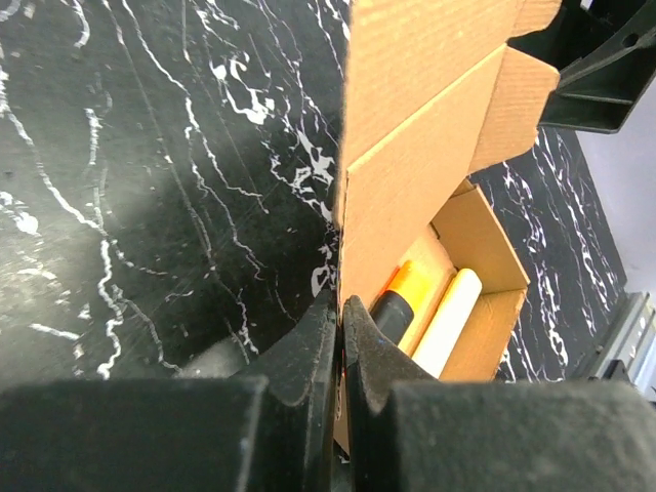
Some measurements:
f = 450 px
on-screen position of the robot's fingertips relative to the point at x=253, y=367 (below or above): above
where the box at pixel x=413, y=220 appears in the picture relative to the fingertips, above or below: above
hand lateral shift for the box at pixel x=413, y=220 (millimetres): 32 to the right
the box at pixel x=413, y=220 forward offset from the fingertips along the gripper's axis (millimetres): 54
